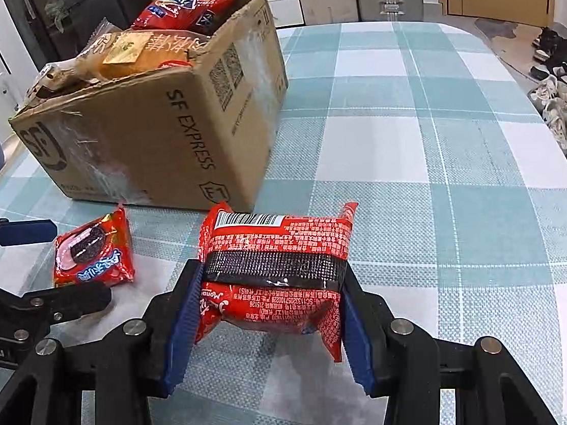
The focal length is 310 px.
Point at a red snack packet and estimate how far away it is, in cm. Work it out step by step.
Position in the image: (273, 271)
Edge pixels: (204, 267), (342, 281)
Apparent size = √((342 - 204)² + (281 - 267)²) = 139 px
Actual size ≈ 4.8 cm
Distance from the camera = focal length × actual size / apparent size = 310 × 4.8 / 139 = 10.7 cm
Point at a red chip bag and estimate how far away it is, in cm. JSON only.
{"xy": [194, 9], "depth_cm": 21.1}
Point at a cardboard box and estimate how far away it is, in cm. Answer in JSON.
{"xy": [180, 136], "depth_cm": 15.6}
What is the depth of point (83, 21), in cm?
167.8
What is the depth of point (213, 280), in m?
0.10
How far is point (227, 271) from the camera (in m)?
0.10
